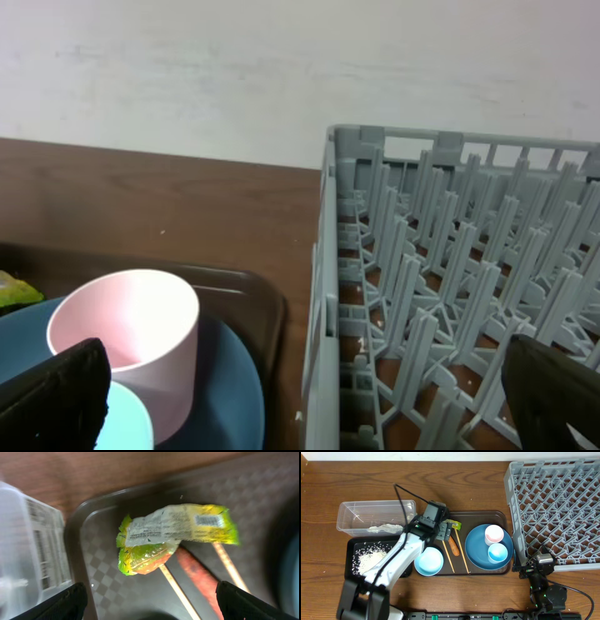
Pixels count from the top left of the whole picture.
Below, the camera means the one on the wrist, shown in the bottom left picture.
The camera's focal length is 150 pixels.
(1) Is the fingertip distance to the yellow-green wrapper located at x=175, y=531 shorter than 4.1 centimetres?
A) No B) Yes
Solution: A
